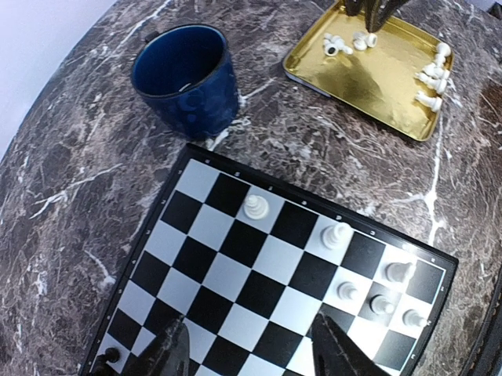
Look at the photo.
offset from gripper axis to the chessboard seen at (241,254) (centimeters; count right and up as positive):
(-1, -5)
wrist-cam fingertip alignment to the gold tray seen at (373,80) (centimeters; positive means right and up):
(+14, +9)
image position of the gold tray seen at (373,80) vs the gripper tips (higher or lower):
higher
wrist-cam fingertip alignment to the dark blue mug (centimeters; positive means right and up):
(-7, +9)
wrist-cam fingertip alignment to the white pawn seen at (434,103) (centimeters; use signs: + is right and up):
(+20, +8)
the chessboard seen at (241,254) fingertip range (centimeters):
12
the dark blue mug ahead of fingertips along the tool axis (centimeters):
23
